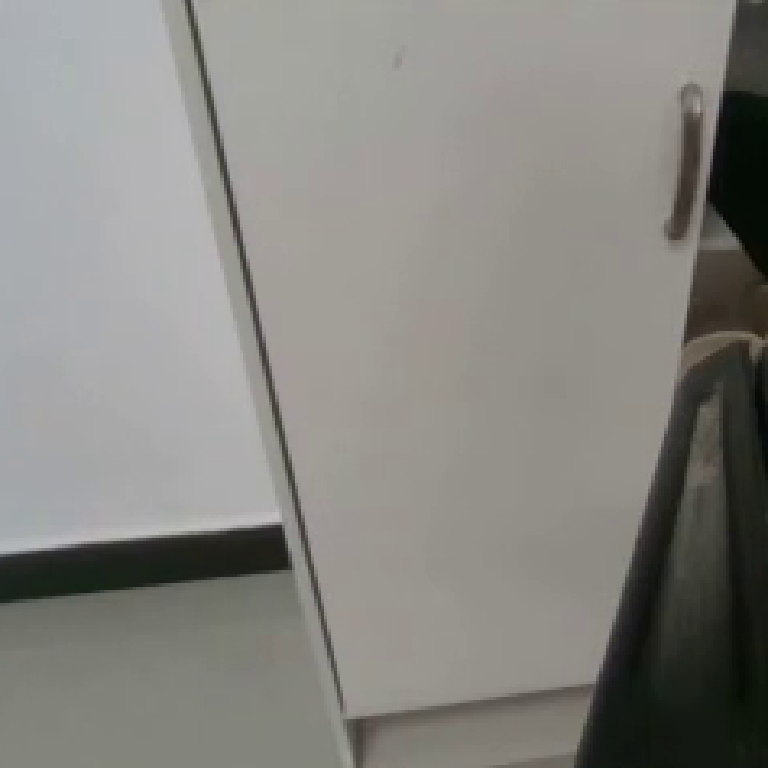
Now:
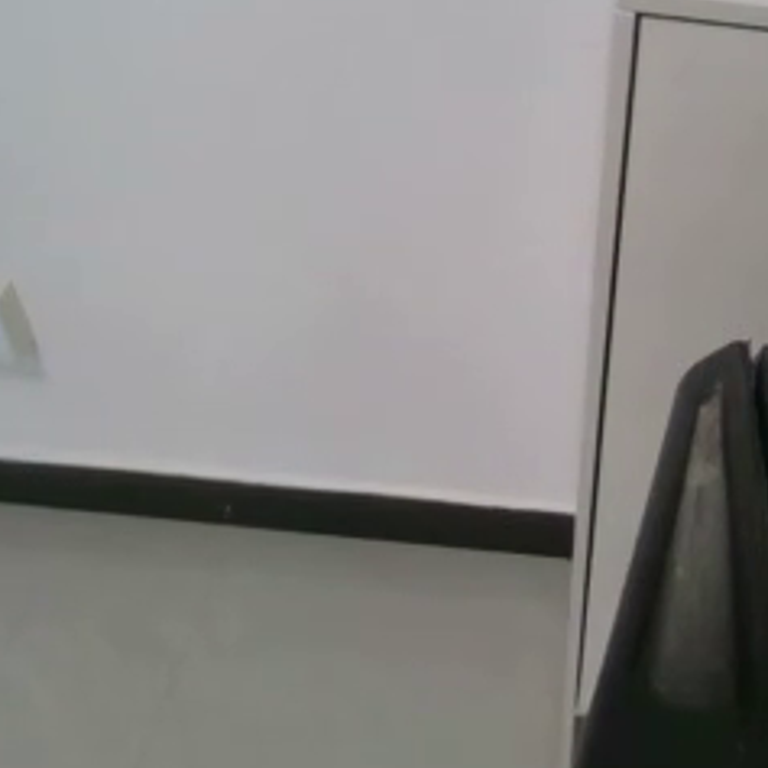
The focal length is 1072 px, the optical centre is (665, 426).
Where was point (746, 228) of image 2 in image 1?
[368, 194]
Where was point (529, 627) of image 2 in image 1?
[294, 647]
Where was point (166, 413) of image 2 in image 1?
out of view
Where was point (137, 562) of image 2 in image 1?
out of view
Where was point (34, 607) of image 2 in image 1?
out of view
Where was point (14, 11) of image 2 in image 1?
out of view
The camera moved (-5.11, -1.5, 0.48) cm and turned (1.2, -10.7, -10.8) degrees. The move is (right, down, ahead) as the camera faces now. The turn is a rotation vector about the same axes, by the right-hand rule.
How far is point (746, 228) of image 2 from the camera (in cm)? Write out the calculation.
Same point in image 1: (368, 194)
Lens distortion: small
Corrected for the turn = (368, 194) rotated by (-1.2, 10.7, 10.8) degrees = (619, 192)
Disparity in x = 619 - 746 = -127 px
Pixels from centre = 619 - 665 = -46 px
Depth = (focal length · move right - pixels from centre · move ahead) / disparity = (1072 · (-5.11) - (-46) · 0.48) / (-127) = (-5477.92 - (-22.08)) / (-127) = -5455.84 / (-127) = 43.0 cm
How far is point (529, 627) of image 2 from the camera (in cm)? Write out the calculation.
Same point in image 1: (294, 647)
Lens distortion: small
Corrected for the turn = (294, 647) rotated by (-1.2, 10.7, 10.8) degrees = (470, 607)
Disparity in x = 470 - 529 = -59 px
Pixels from centre = 470 - 665 = -195 px
Depth = (focal length · move right - pixels from centre · move ahead) / disparity = (1072 · (-5.11) - (-195) · 0.48) / (-59) = (-5477.92 - (-93.6)) / (-59) = -5384.32 / (-59) = 91.3 cm
